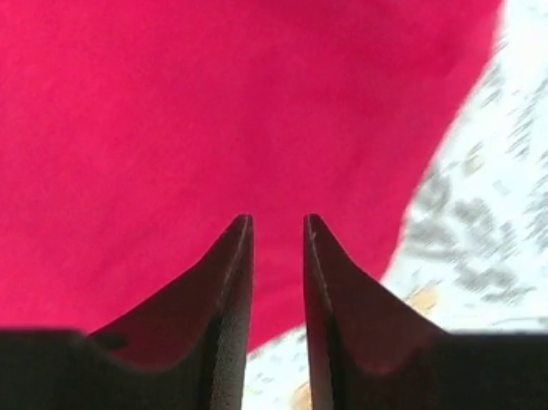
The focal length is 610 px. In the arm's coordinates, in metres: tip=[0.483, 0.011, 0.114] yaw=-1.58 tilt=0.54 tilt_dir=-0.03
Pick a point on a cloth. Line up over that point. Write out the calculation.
Cloth: at (107, 14)
Going straight down, the gripper lands at: (275, 117)
Offset right in the picture ≈ -0.063 m
Offset up in the picture ≈ 0.039 m
Picture right, in the arm's axes = (cos(yaw), sin(yaw)) = (cos(-1.58), sin(-1.58)) = (-0.009, -1.000)
Picture up, in the arm's axes = (-sin(yaw), cos(yaw)) = (1.000, -0.009)
Move = offset right × picture right + offset up × picture up = -0.063 × (-0.009, -1.000) + 0.039 × (1.000, -0.009) = (0.040, 0.063) m
New position = tip + move = (0.483, 0.011) + (0.040, 0.063) = (0.523, 0.074) m
Distance to move = √(0.040² + 0.063²) = 0.075 m
Lined up to begin with (within 0.02 m)? 0.075 ≥ 0.02, so no
